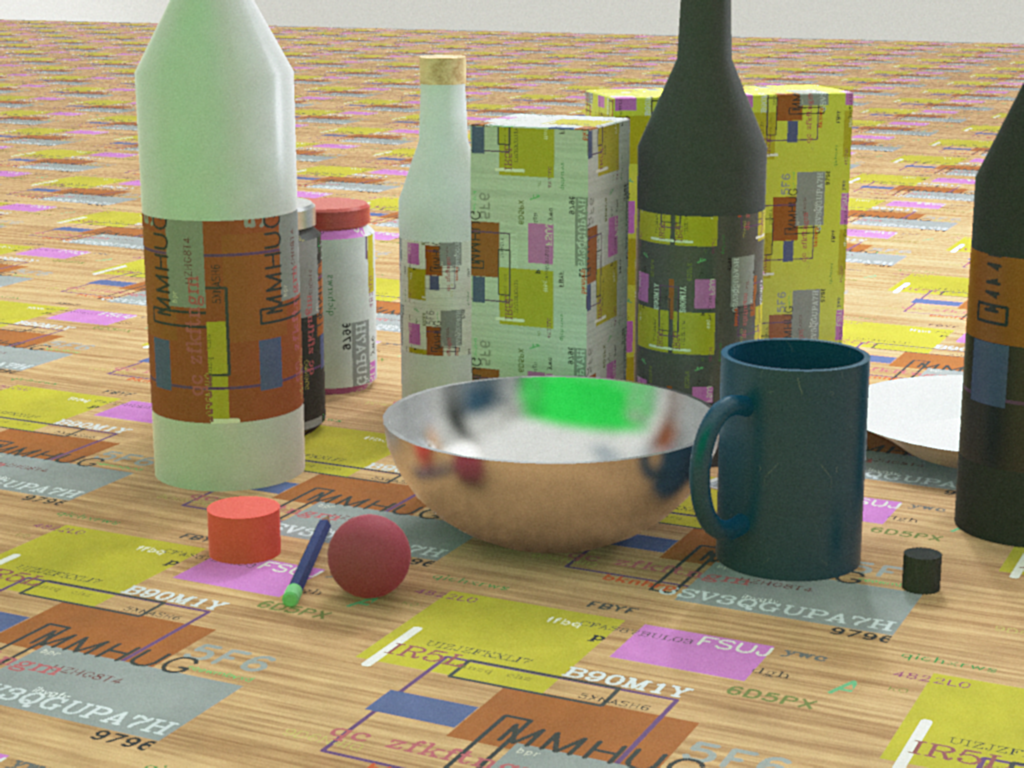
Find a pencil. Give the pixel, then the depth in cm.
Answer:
(306, 563), 88.5 cm

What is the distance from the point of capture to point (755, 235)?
1050 millimetres

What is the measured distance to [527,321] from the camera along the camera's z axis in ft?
3.417

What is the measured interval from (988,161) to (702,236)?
0.598ft

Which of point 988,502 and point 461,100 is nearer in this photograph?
point 988,502

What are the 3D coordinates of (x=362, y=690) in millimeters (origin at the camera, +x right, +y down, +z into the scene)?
(-63, 128, 754)

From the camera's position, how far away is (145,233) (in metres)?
1.013

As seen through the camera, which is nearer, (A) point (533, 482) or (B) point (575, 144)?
(A) point (533, 482)

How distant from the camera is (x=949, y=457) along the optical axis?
1.051 m

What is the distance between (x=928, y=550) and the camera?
34.31 inches

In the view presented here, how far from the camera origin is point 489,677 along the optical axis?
767 millimetres

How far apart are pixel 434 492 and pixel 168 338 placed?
209 mm

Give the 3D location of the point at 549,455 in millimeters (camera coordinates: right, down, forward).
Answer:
(21, 40, 1019)

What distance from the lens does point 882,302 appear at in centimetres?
155.1

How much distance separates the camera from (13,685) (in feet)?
2.492

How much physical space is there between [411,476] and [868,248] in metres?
1.016

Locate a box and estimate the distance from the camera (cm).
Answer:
(549, 246), 102.5 cm

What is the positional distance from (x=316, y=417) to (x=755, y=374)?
0.365m

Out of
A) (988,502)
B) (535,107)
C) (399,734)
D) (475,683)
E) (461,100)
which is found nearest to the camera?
(399,734)
